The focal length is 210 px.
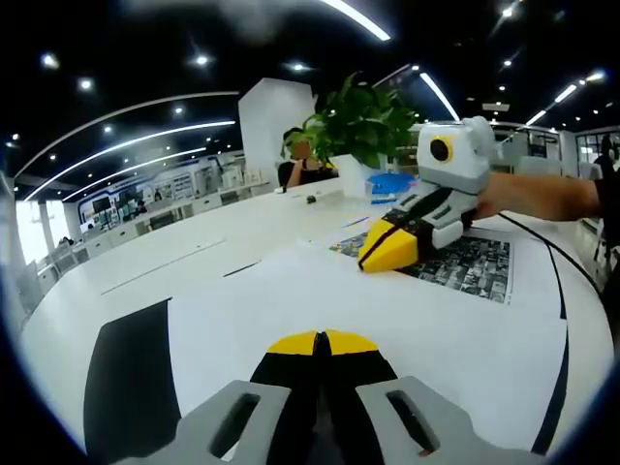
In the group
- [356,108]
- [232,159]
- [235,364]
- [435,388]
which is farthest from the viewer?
[232,159]

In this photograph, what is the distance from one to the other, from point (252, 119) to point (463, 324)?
12.695ft

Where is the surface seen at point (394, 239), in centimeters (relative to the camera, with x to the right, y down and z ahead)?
(6.5, 0.4, 16.5)

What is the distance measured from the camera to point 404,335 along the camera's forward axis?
0.107 meters

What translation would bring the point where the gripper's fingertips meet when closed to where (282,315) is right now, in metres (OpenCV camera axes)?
(-0.025, 0.011, 0.024)

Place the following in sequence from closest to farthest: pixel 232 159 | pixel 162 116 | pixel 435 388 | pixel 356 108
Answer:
pixel 435 388 < pixel 356 108 < pixel 162 116 < pixel 232 159

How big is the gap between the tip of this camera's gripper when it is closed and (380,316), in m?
0.046

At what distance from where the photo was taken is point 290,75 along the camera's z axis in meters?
2.922

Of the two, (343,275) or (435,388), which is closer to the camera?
(435,388)

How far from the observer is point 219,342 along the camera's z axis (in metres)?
0.122

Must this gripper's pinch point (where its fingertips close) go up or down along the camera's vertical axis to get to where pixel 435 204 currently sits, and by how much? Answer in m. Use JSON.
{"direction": "up", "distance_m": 0.081}

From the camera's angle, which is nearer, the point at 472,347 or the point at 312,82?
the point at 472,347

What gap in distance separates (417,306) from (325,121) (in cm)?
49.9

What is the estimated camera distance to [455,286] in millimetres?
133

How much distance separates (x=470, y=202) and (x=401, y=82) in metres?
1.626

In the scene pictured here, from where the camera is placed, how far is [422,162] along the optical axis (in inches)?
7.64

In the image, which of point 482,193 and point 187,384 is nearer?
point 187,384

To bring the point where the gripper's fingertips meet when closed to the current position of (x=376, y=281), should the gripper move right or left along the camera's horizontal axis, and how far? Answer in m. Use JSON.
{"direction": "right", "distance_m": 0.053}

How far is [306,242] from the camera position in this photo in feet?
0.944

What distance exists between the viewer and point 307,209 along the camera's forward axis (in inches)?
20.15

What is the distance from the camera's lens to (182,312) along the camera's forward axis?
15.8 cm

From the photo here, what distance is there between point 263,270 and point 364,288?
117 millimetres

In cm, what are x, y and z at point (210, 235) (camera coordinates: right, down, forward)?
(-24.6, 0.1, 42.3)

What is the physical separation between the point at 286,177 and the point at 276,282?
1414 mm

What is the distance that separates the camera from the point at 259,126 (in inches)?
118.07

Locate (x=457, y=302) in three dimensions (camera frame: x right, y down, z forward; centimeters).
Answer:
(10.1, 4.9, 11.8)

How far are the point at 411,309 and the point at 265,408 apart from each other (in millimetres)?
117
